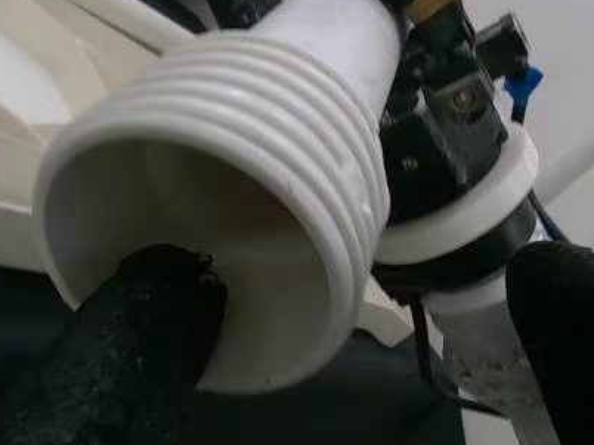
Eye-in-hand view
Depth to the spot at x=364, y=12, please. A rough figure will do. 14 centimeters
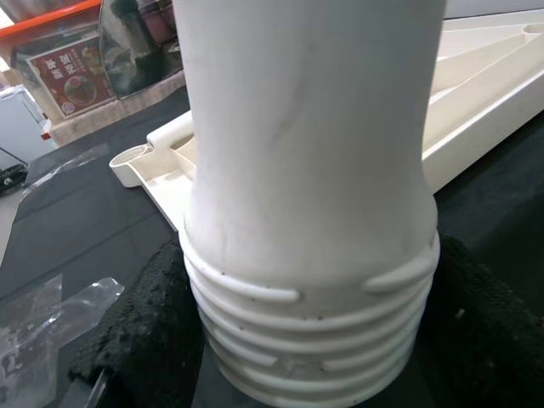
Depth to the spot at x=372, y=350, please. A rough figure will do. 6 centimeters
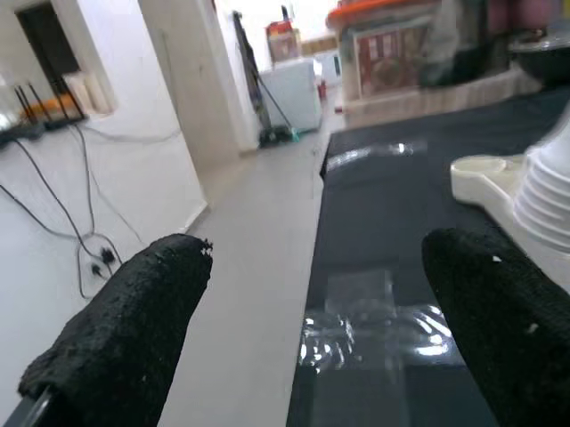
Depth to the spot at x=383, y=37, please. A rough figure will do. 105 centimeters
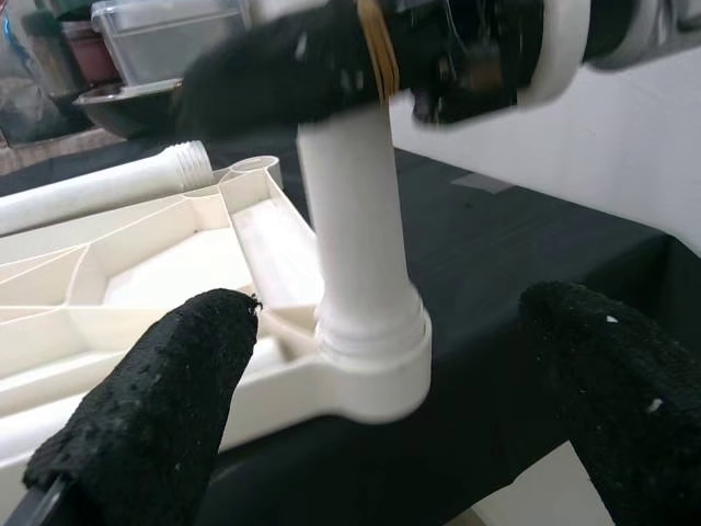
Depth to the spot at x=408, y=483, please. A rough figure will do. 24 centimeters
